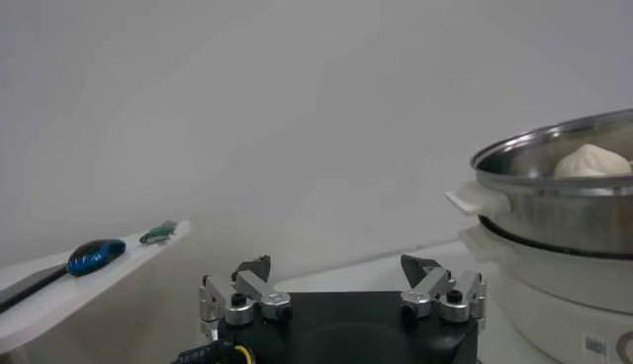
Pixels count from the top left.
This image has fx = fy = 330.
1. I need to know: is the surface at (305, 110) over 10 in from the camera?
yes
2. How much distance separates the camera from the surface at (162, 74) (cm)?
It's 65.2 cm away.
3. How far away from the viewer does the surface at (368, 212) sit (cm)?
70.3 cm, roughly.
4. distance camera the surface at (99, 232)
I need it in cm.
The camera is 74.4 cm from the surface at (99, 232).
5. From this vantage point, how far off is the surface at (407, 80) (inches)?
Roughly 25.0 in from the viewpoint.
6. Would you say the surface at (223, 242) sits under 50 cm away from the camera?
no
